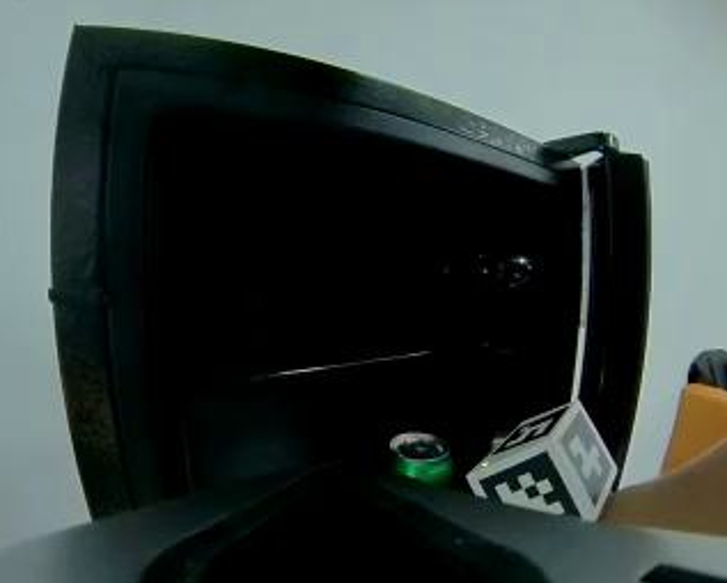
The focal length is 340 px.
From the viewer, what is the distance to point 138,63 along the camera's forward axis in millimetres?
105

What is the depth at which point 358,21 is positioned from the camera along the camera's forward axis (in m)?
0.43

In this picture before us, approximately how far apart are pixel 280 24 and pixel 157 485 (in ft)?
1.67

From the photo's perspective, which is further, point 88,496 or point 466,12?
point 466,12

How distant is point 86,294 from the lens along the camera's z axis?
4.19 inches

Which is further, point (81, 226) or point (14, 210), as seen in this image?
point (14, 210)

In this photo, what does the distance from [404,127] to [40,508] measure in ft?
1.99

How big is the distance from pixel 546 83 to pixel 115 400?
0.87 metres

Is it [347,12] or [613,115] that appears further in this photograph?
[613,115]

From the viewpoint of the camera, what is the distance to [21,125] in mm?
273

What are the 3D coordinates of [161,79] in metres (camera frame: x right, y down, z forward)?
(-0.079, -0.086, 0.111)

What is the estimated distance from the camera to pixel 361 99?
164mm

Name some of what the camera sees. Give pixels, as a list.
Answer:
- fridge (276, 255)

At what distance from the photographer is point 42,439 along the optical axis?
0.31 meters

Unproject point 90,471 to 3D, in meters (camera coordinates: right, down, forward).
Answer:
(-0.115, 0.079, 0.112)

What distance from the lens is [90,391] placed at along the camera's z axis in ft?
0.36

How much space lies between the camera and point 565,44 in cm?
69.3

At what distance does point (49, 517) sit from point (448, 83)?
88.1 cm
